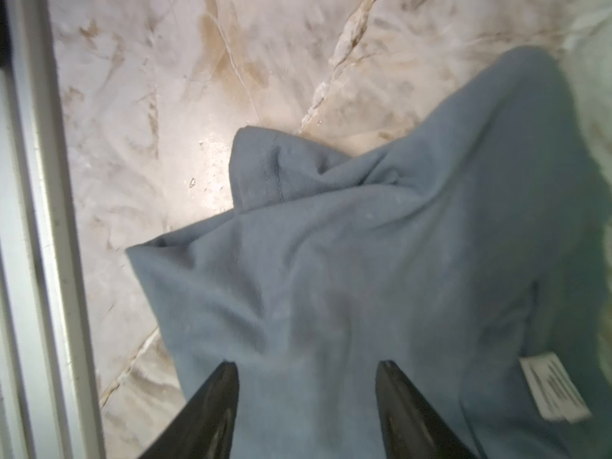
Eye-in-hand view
<question>Find the rumpled grey t-shirt and give the pixel.</question>
<answer>(383, 257)</answer>
